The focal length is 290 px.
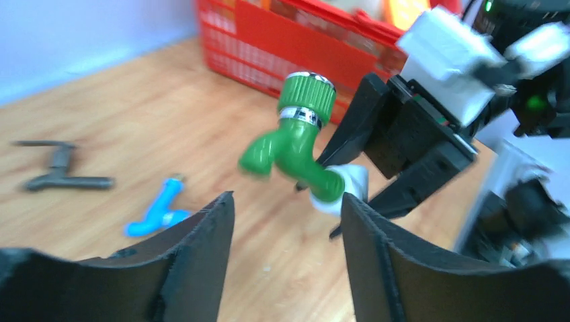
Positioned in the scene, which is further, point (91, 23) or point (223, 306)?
point (91, 23)

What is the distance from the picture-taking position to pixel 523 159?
2.299 feet

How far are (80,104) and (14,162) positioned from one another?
136mm

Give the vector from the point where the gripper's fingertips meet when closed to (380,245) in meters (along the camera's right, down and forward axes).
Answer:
(0.028, 0.007, -0.065)

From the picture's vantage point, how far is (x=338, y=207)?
0.801 ft

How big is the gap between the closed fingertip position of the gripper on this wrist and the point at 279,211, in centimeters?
33.2

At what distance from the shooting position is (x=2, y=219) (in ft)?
1.238

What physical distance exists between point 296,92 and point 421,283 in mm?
150

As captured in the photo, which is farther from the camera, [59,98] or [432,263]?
[59,98]

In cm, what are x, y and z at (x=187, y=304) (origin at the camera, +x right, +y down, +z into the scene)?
(-2.8, 3.8, 7.9)

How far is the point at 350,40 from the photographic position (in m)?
0.450

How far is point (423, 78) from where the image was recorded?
21.1 cm

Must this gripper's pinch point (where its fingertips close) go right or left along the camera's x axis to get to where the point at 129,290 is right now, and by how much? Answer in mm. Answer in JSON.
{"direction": "left", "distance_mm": 27}

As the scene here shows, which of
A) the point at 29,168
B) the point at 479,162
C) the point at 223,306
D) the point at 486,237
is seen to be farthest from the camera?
the point at 479,162

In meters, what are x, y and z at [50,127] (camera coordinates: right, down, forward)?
(-0.390, -0.059, 0.465)

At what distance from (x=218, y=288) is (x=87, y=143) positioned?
470 millimetres

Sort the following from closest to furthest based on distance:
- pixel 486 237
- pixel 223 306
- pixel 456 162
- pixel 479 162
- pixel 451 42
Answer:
pixel 451 42, pixel 456 162, pixel 223 306, pixel 486 237, pixel 479 162

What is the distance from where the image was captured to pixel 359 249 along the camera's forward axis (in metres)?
0.109

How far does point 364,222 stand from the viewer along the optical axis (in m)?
0.102

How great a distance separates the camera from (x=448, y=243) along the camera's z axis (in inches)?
20.24

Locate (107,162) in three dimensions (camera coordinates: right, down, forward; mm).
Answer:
(-288, -3, 455)

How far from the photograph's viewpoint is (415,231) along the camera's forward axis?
20.17 inches

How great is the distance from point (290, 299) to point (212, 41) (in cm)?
47.3

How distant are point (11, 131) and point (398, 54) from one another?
611mm

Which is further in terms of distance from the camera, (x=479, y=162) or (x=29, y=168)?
(x=479, y=162)

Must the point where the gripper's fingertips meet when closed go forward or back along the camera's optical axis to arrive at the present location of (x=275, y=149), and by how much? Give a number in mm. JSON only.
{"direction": "forward", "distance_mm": 27}

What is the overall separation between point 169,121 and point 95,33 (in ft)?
0.729
